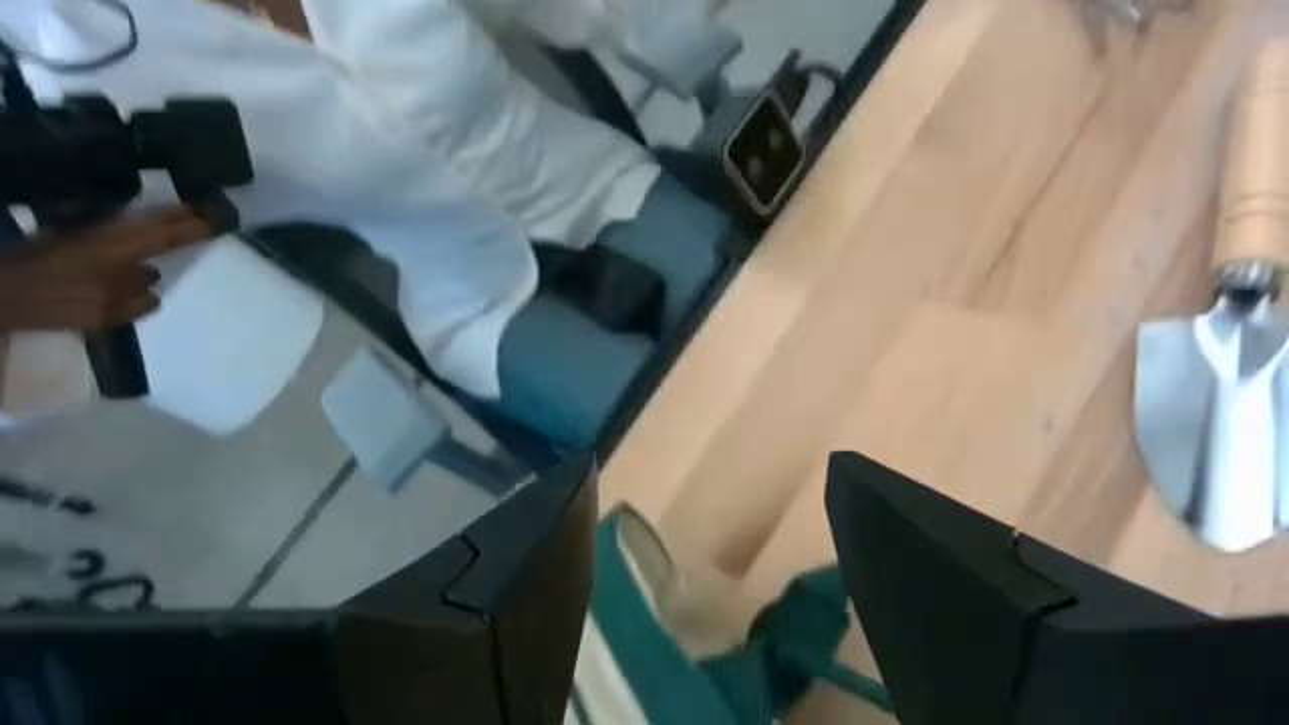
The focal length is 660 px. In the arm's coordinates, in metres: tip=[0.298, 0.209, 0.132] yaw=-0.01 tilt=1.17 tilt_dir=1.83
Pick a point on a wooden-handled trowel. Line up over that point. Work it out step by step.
Wooden-handled trowel: at (1211, 401)
Spot straight below the gripper: (918, 685)
Offset right in the picture ≈ 0.100 m
Offset up in the picture ≈ 0.058 m
Picture right, in the arm's axes = (cos(yaw), sin(yaw)) = (cos(-0.01), sin(-0.01)) = (1.000, -0.010)
Picture up, in the arm's axes = (-sin(yaw), cos(yaw)) = (0.010, 1.000)
Move = offset right * picture right + offset up * picture up = 0.100 * (1.000, -0.010) + 0.058 * (0.010, 1.000) = (0.101, 0.057) m
Target = tip + move = (0.298, 0.209) + (0.101, 0.057) = (0.399, 0.266) m
Length of the move = sqrt(0.101^2 + 0.057^2) = 0.116 m
Lined up to begin with (within 0.02 m)? 0.116 >= 0.02, so no
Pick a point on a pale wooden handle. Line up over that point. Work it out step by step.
Pale wooden handle: at (1255, 182)
Spot straight below the gripper: (918, 685)
Offset right in the picture ≈ 0.140 m
Offset up in the picture ≈ 0.117 m
Picture right, in the arm's axes = (cos(yaw), sin(yaw)) = (cos(-0.01), sin(-0.01)) = (1.000, -0.010)
Picture up, in the arm's axes = (-sin(yaw), cos(yaw)) = (0.010, 1.000)
Move = offset right * picture right + offset up * picture up = 0.140 * (1.000, -0.010) + 0.117 * (0.010, 1.000) = (0.141, 0.116) m
Target = tip + move = (0.298, 0.209) + (0.141, 0.116) = (0.439, 0.325) m
Length of the move = sqrt(0.141^2 + 0.116^2) = 0.183 m
Lined up to begin with (within 0.02 m)? 0.183 >= 0.02, so no
